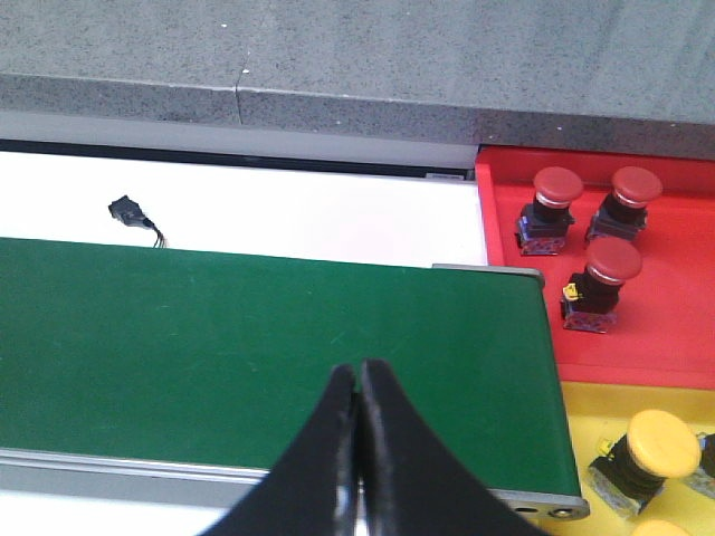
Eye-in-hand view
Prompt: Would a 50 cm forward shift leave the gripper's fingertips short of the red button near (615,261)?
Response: No

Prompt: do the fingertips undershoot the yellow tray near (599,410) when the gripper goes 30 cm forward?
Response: No

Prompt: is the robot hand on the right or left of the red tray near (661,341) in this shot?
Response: Left

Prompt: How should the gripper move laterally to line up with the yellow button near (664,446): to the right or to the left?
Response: Right

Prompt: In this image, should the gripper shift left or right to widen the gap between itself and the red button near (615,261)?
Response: Left

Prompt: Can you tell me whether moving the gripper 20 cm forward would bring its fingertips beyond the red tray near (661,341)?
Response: No

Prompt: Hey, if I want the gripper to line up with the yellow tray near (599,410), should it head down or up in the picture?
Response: Down

